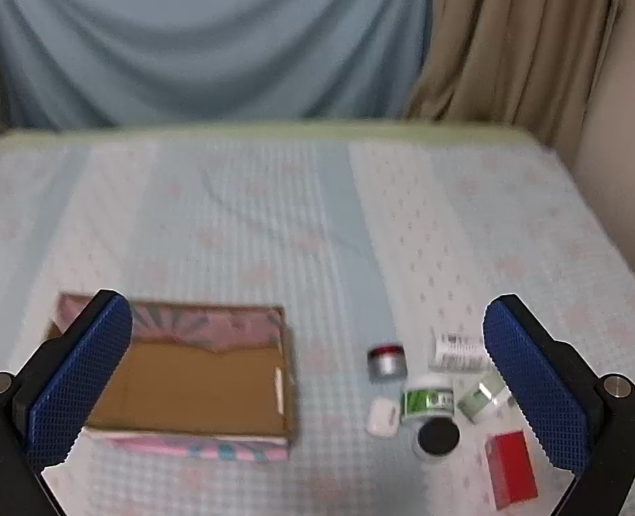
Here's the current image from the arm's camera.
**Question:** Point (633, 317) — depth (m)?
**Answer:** About 0.654 meters

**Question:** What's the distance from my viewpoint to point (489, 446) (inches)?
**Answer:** About 19.8 inches

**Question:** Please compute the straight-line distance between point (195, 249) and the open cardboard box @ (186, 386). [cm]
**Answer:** About 26.6 centimeters

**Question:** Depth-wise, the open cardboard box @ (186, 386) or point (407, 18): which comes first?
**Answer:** The open cardboard box @ (186, 386)

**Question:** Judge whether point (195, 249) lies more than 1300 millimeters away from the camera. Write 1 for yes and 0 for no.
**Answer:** 0

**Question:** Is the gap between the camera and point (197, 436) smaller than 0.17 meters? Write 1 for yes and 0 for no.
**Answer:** 0

